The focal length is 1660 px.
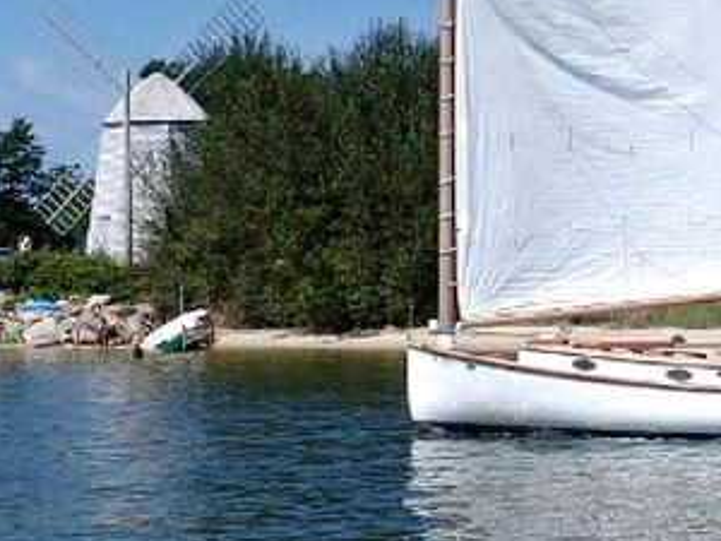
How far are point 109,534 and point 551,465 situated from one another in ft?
32.5

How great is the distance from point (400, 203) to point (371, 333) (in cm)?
612

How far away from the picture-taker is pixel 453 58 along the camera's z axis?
116ft

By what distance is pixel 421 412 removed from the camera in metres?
35.9

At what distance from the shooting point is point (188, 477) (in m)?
31.7

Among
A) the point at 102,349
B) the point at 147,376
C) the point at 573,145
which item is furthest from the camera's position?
the point at 102,349

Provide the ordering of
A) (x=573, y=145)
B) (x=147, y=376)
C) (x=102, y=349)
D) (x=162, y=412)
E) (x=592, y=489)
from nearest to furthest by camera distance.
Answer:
1. (x=592, y=489)
2. (x=573, y=145)
3. (x=162, y=412)
4. (x=147, y=376)
5. (x=102, y=349)

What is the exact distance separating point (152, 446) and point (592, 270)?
10.4 metres

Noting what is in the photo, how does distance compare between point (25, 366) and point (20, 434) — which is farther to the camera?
point (25, 366)

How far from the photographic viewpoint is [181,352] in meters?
73.6

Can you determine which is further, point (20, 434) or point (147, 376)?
point (147, 376)

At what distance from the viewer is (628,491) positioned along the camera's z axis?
93.3 ft

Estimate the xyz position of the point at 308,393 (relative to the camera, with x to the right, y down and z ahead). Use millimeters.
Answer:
(-1578, 3711, 50725)

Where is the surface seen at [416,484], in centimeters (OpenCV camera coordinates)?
(98, 377, 2985)

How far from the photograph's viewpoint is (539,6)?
34.0 meters

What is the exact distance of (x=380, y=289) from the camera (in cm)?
7579

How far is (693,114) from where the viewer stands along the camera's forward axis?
3398 centimetres

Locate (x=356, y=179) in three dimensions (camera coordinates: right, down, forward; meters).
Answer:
(-0.18, -4.26, 78.00)

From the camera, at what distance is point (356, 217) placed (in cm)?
7725

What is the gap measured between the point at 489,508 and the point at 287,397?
22756 millimetres

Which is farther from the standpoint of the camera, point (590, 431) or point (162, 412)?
point (162, 412)

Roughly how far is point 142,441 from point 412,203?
40.2 m

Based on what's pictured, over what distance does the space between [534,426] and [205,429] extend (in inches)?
356
